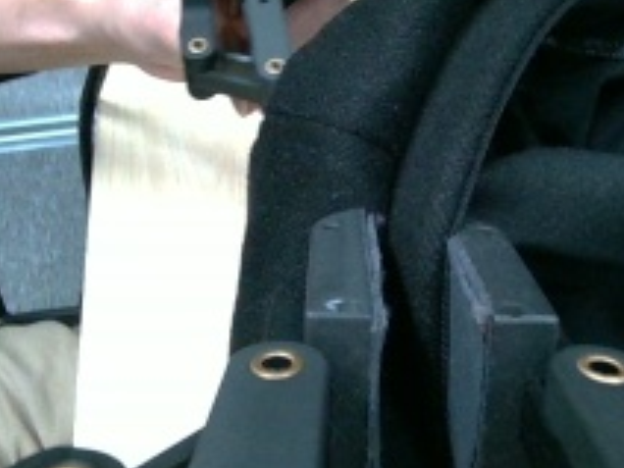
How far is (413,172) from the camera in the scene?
0.094 metres

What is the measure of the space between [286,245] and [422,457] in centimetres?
3.7

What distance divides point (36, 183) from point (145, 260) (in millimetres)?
986

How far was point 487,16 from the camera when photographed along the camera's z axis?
0.315 feet

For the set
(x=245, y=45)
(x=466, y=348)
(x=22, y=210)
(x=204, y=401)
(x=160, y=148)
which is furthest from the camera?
(x=22, y=210)

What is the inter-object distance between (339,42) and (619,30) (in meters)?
0.072

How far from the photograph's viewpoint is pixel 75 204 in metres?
1.192

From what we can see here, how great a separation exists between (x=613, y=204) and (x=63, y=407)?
38.6 centimetres

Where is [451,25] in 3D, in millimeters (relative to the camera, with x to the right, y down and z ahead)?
(22, -32, 97)

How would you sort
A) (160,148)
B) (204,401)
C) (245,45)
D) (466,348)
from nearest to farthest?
(466,348) < (245,45) < (204,401) < (160,148)

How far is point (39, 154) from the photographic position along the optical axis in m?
1.265

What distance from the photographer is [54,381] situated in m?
0.418

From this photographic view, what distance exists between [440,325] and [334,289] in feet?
0.066

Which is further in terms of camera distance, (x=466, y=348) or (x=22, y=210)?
(x=22, y=210)

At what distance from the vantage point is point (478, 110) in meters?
0.090

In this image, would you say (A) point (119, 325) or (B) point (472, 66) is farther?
(A) point (119, 325)

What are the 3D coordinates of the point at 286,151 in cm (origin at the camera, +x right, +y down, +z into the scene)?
(-0.4, -1.3, 10.2)

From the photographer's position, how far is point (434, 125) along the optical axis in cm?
9.3

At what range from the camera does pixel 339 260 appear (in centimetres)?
8.4

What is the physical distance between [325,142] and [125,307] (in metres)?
0.255

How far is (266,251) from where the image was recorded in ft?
0.338

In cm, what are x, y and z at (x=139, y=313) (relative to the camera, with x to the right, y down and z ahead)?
(-8.6, 4.0, 32.5)

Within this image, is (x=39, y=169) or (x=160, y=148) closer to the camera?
(x=160, y=148)
